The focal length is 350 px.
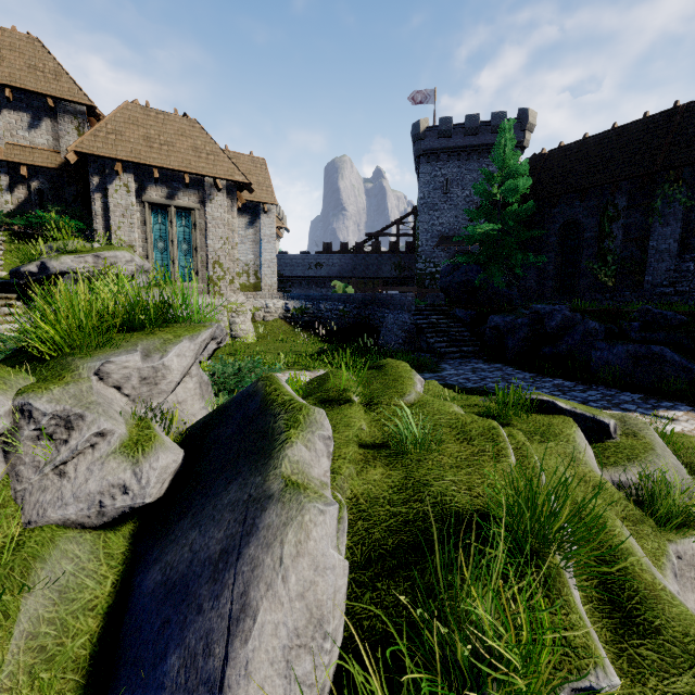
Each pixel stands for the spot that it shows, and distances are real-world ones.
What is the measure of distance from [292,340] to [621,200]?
1714 cm

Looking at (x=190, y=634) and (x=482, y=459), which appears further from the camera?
(x=482, y=459)

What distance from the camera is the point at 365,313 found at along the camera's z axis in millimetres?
18547

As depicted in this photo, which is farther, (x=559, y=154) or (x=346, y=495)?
(x=559, y=154)

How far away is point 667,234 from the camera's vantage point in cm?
1487

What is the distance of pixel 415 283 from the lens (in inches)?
1529

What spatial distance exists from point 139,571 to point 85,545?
0.50m

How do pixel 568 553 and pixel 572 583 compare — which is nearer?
pixel 568 553

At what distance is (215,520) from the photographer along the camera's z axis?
254 centimetres

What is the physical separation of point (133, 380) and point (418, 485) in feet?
10.5

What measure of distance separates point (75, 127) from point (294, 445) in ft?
68.9

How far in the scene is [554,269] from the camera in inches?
748

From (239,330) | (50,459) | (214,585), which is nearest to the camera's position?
(214,585)

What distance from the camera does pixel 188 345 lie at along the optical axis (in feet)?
14.1

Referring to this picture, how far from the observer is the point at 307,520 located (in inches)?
84.7

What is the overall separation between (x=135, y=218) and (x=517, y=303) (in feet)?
64.6

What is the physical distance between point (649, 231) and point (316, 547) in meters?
20.2

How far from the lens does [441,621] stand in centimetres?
235

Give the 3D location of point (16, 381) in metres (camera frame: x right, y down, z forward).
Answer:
(-2.97, 0.31, 3.12)

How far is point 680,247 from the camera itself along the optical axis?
48.2ft

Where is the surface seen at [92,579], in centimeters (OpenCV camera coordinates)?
(-197, 179, 269)

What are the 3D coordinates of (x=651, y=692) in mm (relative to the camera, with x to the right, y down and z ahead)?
(2006, 2279, 2297)

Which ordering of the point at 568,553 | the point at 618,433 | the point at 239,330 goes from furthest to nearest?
the point at 239,330 > the point at 618,433 > the point at 568,553
